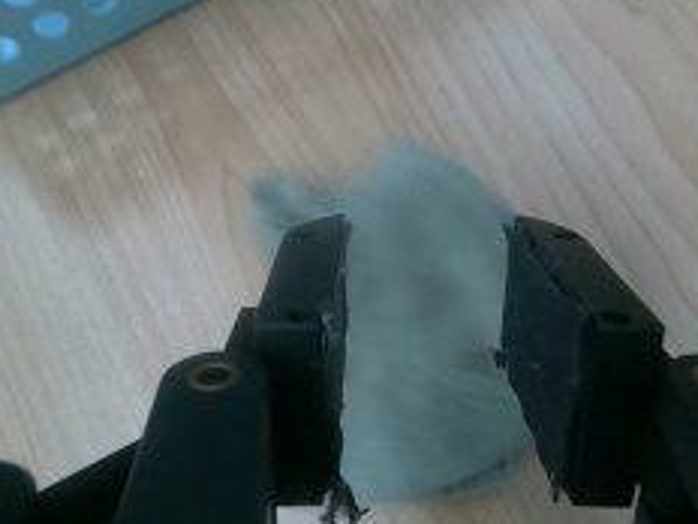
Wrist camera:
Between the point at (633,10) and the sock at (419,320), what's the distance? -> I get 11.2 cm.
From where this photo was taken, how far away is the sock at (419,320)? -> It's roughly 17.3 cm from the lens.
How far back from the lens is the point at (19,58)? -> It's 18.4 cm away.
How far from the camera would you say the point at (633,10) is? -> Depth: 18.9 cm.
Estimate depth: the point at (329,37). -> Looks like 19.5 cm.
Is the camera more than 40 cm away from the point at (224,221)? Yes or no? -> no
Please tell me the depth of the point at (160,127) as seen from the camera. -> About 19.3 cm from the camera.
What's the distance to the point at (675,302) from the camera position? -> The point at (675,302) sits about 17.0 cm away.
